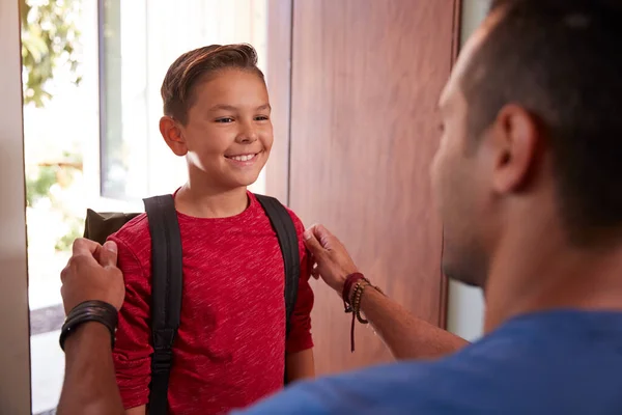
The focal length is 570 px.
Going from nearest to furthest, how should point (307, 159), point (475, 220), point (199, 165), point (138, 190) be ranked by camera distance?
point (475, 220) → point (199, 165) → point (307, 159) → point (138, 190)

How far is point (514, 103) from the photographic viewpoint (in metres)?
0.53

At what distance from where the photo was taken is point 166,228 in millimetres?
1129

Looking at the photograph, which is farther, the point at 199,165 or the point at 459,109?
the point at 199,165

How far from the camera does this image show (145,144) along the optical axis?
3.20 m

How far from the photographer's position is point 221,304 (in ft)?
3.75

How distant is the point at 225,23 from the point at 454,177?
8.14ft

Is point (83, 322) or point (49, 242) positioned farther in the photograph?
point (49, 242)

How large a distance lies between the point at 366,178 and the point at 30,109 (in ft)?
3.97

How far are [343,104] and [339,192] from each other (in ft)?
1.14

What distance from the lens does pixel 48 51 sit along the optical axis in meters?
2.00

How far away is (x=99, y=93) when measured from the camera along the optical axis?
313 cm

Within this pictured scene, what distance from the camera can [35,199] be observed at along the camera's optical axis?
191cm

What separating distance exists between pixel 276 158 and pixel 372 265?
69 cm

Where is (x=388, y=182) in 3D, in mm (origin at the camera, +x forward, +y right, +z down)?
(2096, 284, -93)

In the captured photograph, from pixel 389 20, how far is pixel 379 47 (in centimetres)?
10

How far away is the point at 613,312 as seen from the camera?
44 cm

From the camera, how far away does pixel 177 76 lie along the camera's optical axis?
120 cm

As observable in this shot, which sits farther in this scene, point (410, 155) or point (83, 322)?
point (410, 155)

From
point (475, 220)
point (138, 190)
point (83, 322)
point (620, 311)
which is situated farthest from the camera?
point (138, 190)

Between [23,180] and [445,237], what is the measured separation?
1206mm

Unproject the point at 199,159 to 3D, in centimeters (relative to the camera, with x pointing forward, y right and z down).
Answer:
(119, -23, -10)

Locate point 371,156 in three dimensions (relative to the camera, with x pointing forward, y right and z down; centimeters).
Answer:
(214, 23, -19)
